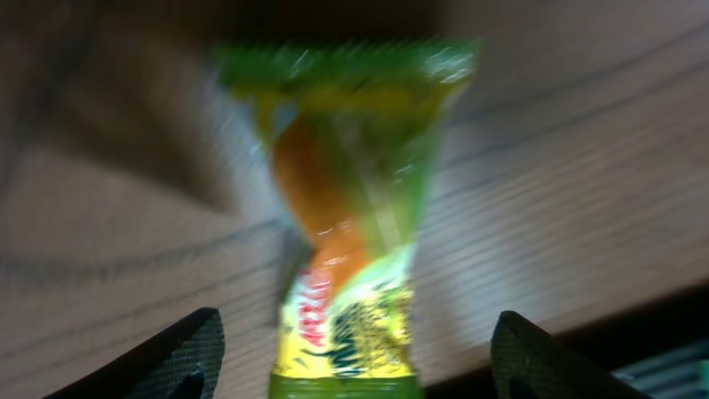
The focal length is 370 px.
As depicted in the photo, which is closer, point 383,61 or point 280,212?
point 383,61

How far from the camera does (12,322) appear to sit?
13.0 cm

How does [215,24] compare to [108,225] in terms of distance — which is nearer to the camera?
[215,24]

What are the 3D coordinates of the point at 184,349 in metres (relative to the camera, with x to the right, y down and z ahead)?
(-0.036, 0.032, 0.077)

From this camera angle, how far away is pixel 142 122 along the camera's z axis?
0.095 meters

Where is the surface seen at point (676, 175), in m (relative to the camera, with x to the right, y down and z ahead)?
(0.110, -0.008, 0.123)

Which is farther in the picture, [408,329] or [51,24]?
[408,329]

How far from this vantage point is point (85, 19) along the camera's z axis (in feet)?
0.264

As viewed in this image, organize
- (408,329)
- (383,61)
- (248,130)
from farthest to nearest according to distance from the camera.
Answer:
(408,329) → (248,130) → (383,61)

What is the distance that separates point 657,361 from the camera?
159mm

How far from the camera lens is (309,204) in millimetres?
92

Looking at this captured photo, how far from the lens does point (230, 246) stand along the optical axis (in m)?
0.120

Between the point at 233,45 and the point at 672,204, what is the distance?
15.5cm

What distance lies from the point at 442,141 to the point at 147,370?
0.089 metres

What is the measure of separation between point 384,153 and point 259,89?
0.102ft

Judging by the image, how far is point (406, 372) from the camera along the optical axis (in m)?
0.124

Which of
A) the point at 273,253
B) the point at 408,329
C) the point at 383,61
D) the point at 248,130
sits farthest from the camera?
the point at 408,329

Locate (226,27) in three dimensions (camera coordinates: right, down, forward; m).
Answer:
(-0.030, -0.040, 0.084)

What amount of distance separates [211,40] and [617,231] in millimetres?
150

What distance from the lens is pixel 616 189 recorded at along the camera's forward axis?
12.4cm

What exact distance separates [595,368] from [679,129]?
92mm

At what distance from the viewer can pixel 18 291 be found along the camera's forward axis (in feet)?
0.400

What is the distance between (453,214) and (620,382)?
0.223 feet
